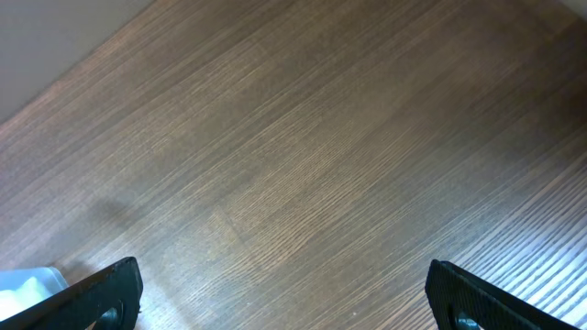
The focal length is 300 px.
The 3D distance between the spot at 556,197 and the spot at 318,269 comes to 0.28 metres.
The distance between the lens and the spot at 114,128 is 0.39 metres.
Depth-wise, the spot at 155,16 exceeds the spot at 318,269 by 0.07 metres.
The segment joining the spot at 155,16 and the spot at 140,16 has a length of 0.02 metres.
